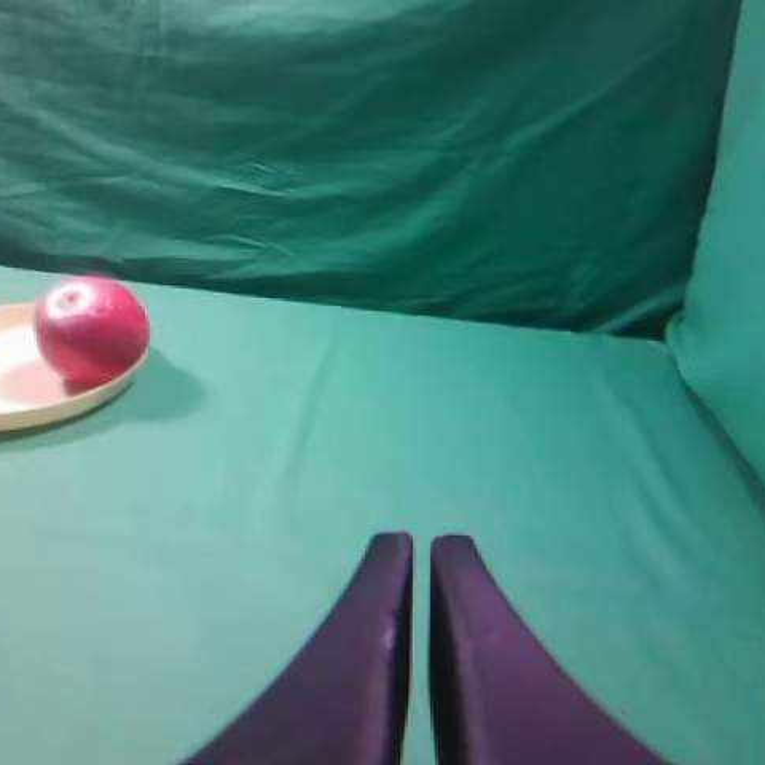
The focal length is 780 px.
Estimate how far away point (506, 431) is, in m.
0.588
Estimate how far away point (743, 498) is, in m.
0.534
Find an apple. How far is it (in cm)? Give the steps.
Position in the image: (90, 319)
Edge pixels: (65, 282), (117, 375)
Size in pixels = √((117 − 65)² + (375 − 282)²) = 107 px
True size ≈ 7.7 cm
Distance = focal length × true size ÷ size in pixels = 780 × 7.7 ÷ 107 = 56.1 cm
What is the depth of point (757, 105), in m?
0.605
